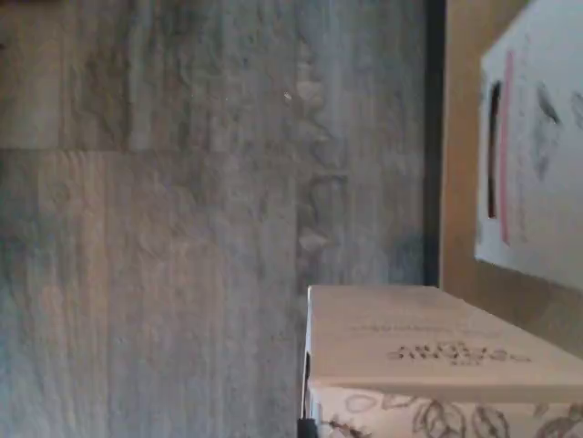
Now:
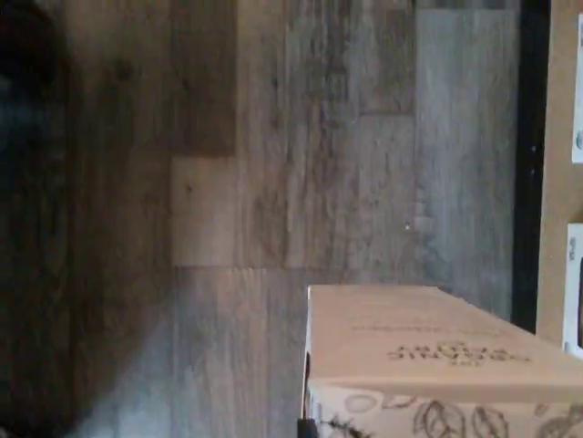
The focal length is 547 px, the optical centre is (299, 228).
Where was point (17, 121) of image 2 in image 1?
out of view
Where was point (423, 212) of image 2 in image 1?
[307, 74]
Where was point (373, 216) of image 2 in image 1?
[241, 80]
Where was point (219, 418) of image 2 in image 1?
[45, 349]
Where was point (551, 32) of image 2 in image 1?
out of view
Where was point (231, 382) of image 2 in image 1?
[60, 302]
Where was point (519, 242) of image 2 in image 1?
[431, 109]
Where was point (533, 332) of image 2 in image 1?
[436, 214]
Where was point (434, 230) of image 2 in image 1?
[322, 98]
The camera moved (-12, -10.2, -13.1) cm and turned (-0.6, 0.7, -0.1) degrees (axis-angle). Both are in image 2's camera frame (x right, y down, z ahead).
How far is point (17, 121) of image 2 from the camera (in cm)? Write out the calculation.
Match in image 1: out of view, so can't triangulate
Depth by eye ~ 54.4 cm
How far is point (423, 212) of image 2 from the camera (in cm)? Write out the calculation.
Match in image 1: (307, 74)
Lens distortion: small
Without the rotation = (307, 74) rotated by (0.6, -0.7, 0.1) degrees = (301, 68)
Disparity in y = 68 - 212 = -144 px
Pixels from centre = 68 - 228 = -160 px
Depth = (focal length * move down - pixels from centre * move ahead) / disparity = (547 * (-10.2) - (-160) * (-13.1)) / (-144) = (-5579.4 - 2096) / (-144) = -7675.4 / (-144) = 53.3 cm
